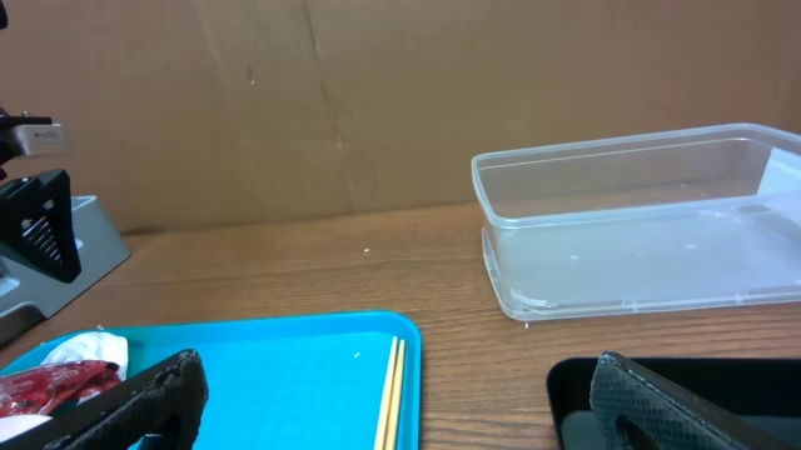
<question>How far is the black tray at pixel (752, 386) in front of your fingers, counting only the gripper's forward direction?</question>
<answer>Along where the gripper points, the separation between its tips and the black tray at pixel (752, 386) is 4.5in.</answer>
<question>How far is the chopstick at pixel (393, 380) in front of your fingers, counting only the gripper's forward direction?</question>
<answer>Along where the gripper points, the separation between its tips and the chopstick at pixel (393, 380) is 6.7in.</answer>
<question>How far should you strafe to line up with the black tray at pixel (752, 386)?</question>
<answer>The left/right gap between the gripper fingers and the black tray at pixel (752, 386) measures 8.6in to the right.</answer>
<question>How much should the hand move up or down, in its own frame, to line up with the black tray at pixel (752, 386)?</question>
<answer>The up/down offset of the black tray at pixel (752, 386) from the tool axis, in the gripper's own frame, is 4.9in down.</answer>
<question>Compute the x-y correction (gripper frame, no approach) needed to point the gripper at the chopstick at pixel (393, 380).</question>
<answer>To line the gripper up with the chopstick at pixel (393, 380) in its own frame, it should move 0.1in to the left and 6.9in down.</answer>
